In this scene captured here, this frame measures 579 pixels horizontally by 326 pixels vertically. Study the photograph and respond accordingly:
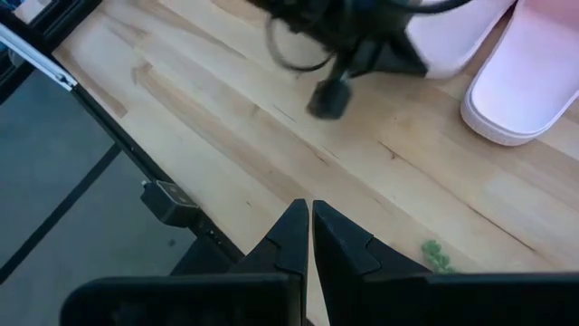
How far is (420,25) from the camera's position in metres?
0.32

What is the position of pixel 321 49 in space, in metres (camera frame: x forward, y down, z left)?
(0.376, -0.147, -0.042)

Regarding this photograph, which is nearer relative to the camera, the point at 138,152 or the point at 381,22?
the point at 381,22

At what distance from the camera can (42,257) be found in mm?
1480

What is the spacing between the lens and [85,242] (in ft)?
4.72

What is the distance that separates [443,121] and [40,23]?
2.169ft

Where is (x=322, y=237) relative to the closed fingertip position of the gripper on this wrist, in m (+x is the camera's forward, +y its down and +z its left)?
(-0.024, 0.003, 0.001)

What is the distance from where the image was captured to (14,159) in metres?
1.74

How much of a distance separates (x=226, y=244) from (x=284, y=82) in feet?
0.68

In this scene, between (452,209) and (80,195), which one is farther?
(80,195)

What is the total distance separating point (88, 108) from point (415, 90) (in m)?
0.47

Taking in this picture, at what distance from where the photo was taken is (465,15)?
0.31 meters

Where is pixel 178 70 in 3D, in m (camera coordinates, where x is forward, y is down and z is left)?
(0.428, -0.137, 0.160)

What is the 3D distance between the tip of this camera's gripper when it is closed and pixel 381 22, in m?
0.20

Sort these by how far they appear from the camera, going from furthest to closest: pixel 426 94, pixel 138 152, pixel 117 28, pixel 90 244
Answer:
pixel 90 244 → pixel 117 28 → pixel 138 152 → pixel 426 94

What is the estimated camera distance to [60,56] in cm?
51.0

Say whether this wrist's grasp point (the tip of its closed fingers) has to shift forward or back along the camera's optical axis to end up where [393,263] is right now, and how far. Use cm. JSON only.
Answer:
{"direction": "back", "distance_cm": 4.8}

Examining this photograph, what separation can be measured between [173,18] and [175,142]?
21.8 cm

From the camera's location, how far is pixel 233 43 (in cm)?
41.7

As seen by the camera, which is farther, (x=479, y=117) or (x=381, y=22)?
(x=479, y=117)

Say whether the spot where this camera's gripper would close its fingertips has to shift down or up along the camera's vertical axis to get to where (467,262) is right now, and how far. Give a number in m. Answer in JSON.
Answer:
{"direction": "down", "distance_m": 0.072}

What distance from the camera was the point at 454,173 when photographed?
0.29 m

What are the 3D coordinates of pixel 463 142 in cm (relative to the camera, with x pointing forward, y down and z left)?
(30.0, -2.2, -18.0)

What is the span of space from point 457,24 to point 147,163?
0.41 metres

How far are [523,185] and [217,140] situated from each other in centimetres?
33.1

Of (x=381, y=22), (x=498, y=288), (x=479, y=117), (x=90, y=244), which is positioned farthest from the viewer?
(x=90, y=244)

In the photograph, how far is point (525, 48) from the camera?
285 millimetres
